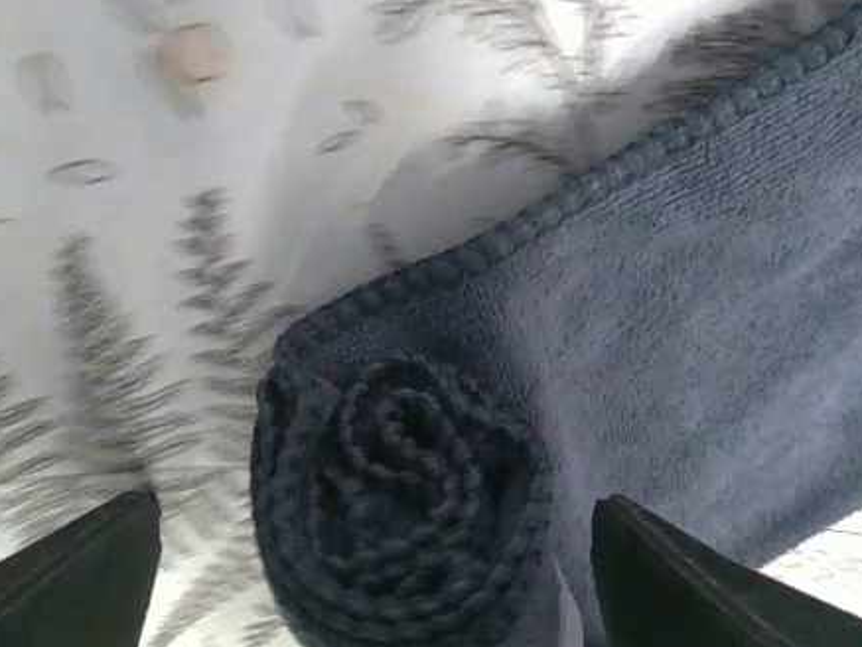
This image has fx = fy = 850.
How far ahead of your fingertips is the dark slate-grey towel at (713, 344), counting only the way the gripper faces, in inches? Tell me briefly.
1.6 in more.
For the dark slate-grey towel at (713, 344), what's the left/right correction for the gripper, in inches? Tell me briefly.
My estimate is 2.7 in right.
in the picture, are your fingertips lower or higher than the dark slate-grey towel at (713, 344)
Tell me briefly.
In the picture, the fingertips appear lower than the dark slate-grey towel at (713, 344).
